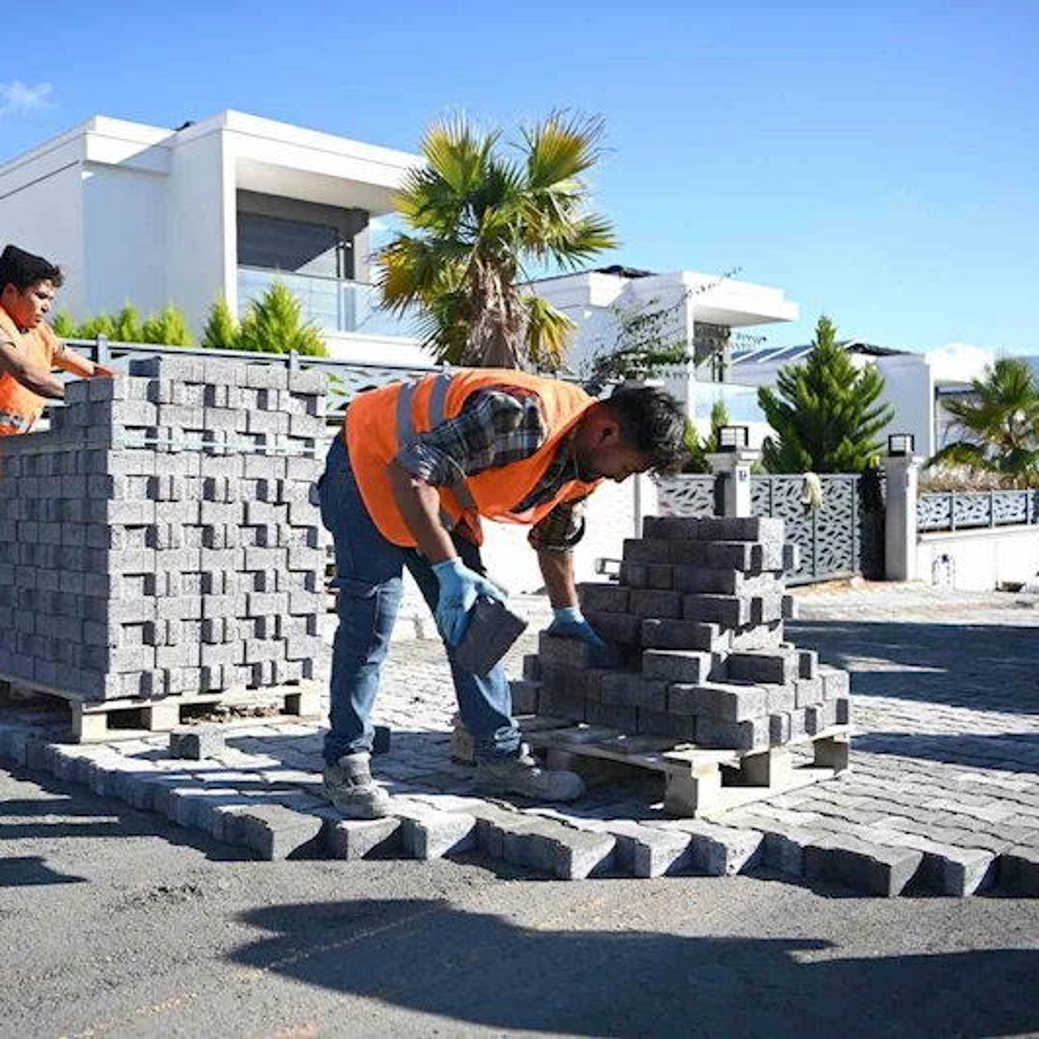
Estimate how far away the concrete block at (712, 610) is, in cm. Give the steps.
Edges: (682, 606), (749, 613)
Actual size ≈ 26.3 cm
Apparent size = √((749 - 682)² + (613 - 606)²) = 67 px
Focal length ≈ 1240 px
Depth = focal length × actual size / apparent size = 1240 × 26.3 / 67 = 486.7 cm
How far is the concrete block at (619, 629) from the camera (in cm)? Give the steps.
Edges: (588, 617), (643, 621)
Actual size ≈ 22.8 cm
Apparent size = √((643 - 588)² + (621 - 617)²) = 55 px
Depth = focal length × actual size / apparent size = 1240 × 22.8 / 55 = 514.0 cm
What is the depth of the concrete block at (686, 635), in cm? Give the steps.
Edges: (640, 633), (730, 638)
Actual size ≈ 35.1 cm
Apparent size = √((730 - 640)² + (638 - 633)²) = 90 px
Depth = focal length × actual size / apparent size = 1240 × 35.1 / 90 = 483.6 cm
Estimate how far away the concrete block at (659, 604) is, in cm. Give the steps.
Edges: (630, 603), (682, 605)
Actual size ≈ 21.3 cm
Apparent size = √((682 - 630)² + (605 - 603)²) = 52 px
Depth = focal length × actual size / apparent size = 1240 × 21.3 / 52 = 507.9 cm
